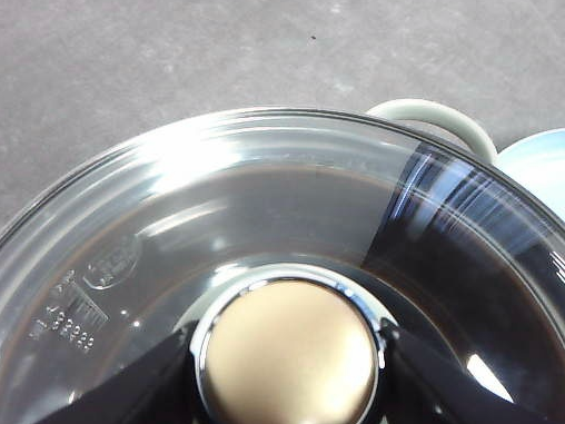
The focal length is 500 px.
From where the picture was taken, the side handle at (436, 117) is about 24.6 centimetres away.
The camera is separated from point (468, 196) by 20.6 centimetres.
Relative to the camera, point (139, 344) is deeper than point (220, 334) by 12.9 centimetres.
